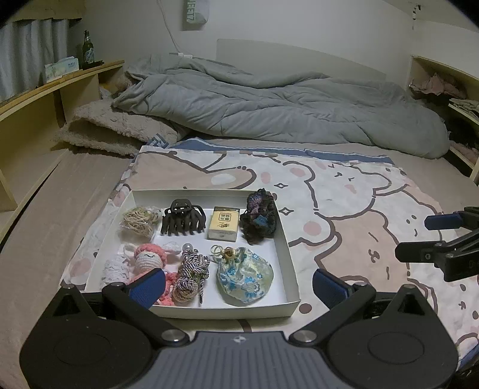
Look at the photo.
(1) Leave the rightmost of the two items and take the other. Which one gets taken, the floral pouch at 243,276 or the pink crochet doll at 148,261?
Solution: The pink crochet doll
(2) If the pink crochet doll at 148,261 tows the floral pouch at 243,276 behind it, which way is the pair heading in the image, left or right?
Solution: Left
